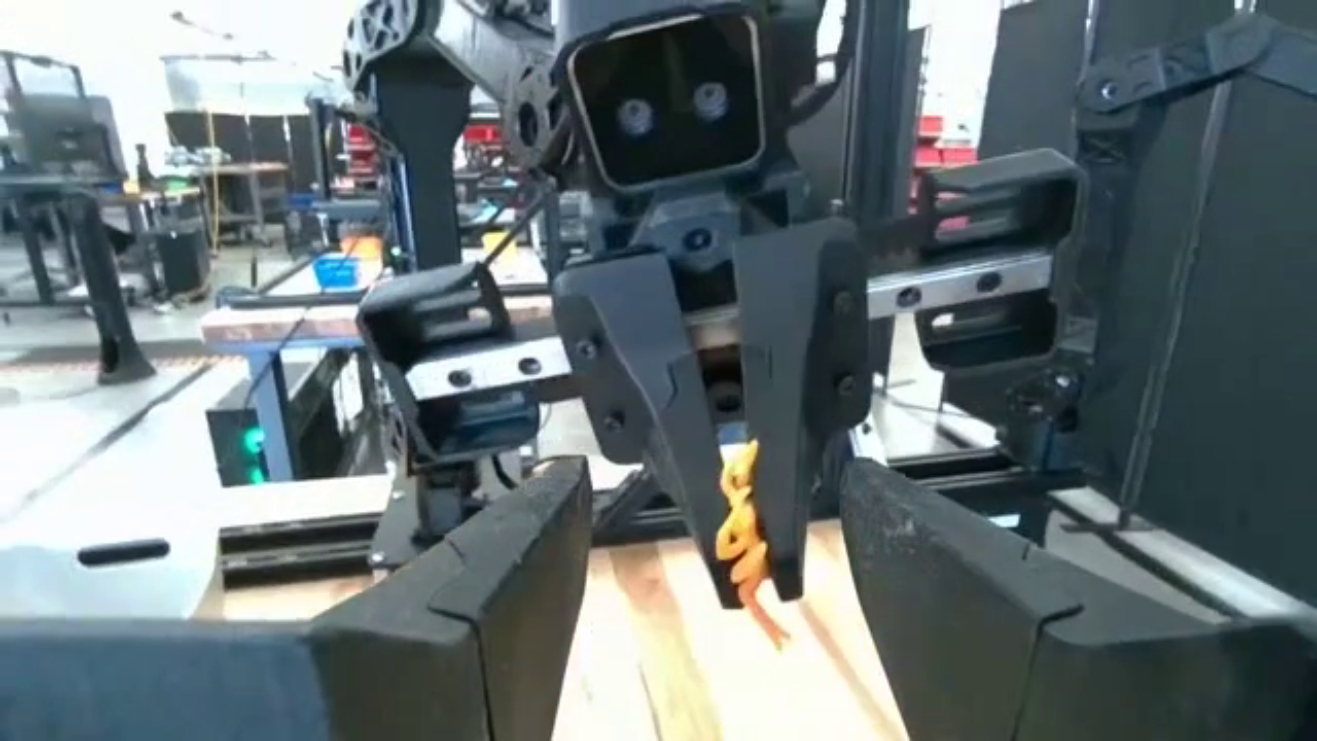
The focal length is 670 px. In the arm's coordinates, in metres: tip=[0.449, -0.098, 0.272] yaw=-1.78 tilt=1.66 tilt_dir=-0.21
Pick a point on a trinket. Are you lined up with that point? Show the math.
Trinket: at (745, 540)
Going straight down, the gripper lands at: (723, 565)
Gap right in the image ~ 0.004 m
Gap up in the image ~ 0.004 m
Image right, in the arm's axes = (cos(yaw), sin(yaw)) = (cos(-1.78), sin(-1.78)) = (-0.208, -0.978)
Image up, in the arm's axes = (-sin(yaw), cos(yaw)) = (0.978, -0.208)
Move = gap right * image right + gap up * image up = 0.004 * (-0.208, -0.978) + 0.004 * (0.978, -0.208) = (0.003, -0.005) m
New position = tip + move = (0.449, -0.098) + (0.003, -0.005) = (0.452, -0.103) m
Length of the move = sqrt(0.003**2 + (-0.005)**2) = 0.006 m
Lined up (within 0.02 m)? 0.006 < 0.02, so yes
